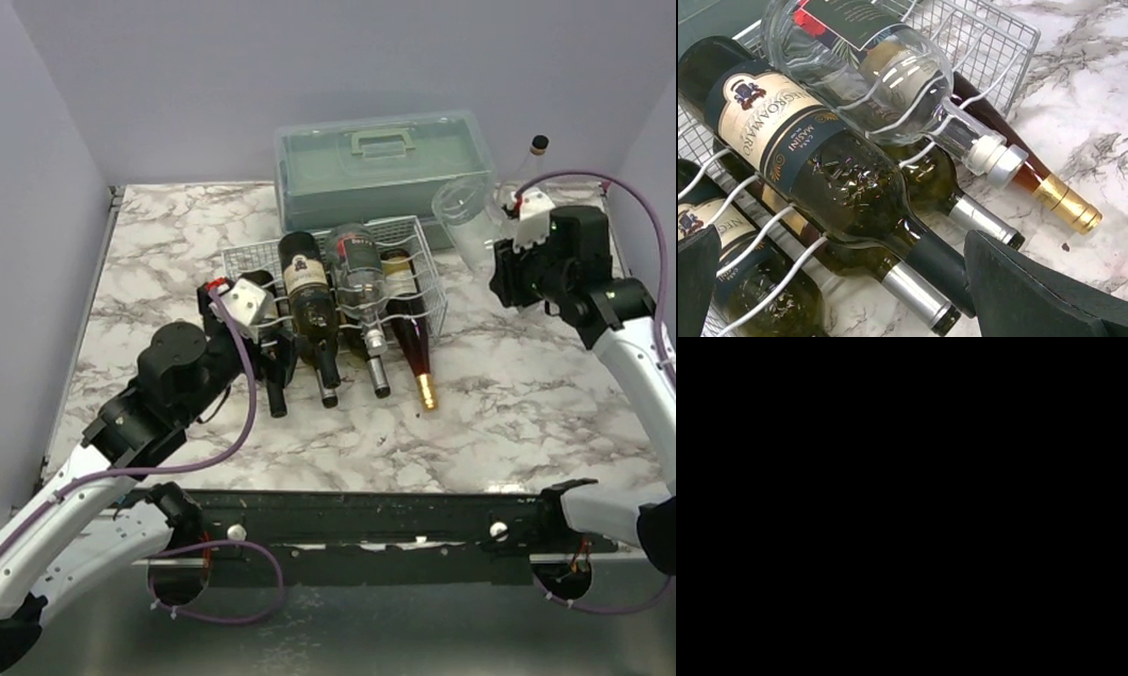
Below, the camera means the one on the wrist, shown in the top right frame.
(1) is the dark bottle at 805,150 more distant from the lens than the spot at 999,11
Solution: No
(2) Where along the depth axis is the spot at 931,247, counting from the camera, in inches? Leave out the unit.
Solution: 10.8
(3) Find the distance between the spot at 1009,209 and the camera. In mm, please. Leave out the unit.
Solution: 460
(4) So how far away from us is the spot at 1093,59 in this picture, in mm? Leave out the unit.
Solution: 584
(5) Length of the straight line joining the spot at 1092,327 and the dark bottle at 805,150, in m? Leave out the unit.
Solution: 0.233
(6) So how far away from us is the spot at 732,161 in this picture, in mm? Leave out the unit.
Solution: 399
